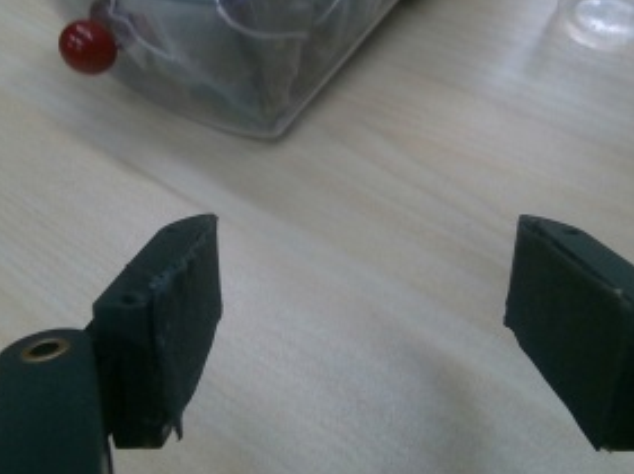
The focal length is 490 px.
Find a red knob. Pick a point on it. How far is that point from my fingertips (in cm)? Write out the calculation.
Where the fingertips would meet: pixel (358, 249), depth ≈ 11.2 cm
Red knob: pixel (86, 41), depth ≈ 15.5 cm
Forward = object depth − fingertip depth = 15.5 − 11.2 = 4.3 cm
Right of the fingertips ≈ -8.3 cm
Down from the fingertips ≈ -6.3 cm
Total distance = √(forward² + right² + down²) = √(4.3² + (-8.3)² + (-6.3)²) = 11.3 cm
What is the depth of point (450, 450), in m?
0.118
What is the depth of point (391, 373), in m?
0.129
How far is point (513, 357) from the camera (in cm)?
13.1
